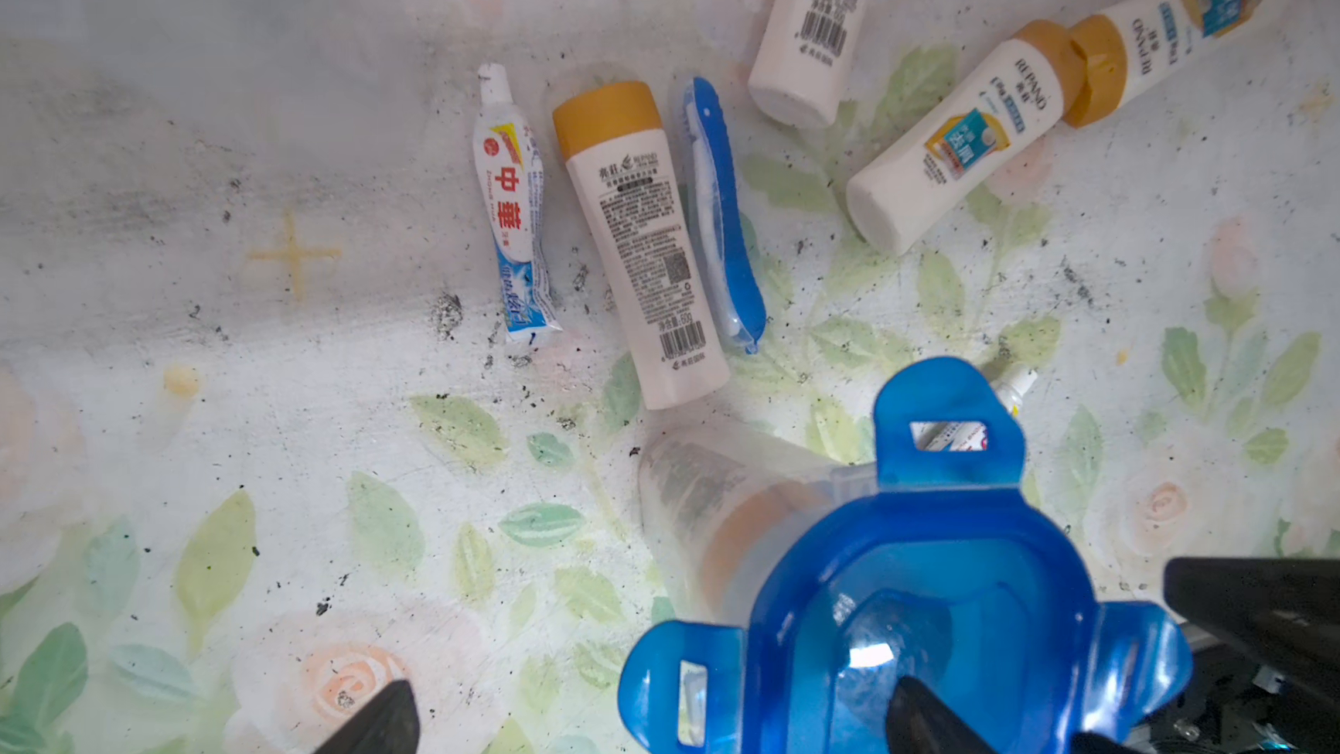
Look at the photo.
Ignore everything else; how wide is the white bottle near (610, 134)? 3.6 cm
Tell me which of the white bottle near (610, 134) and the blue lid near (935, 585) is more distant from the lens. the white bottle
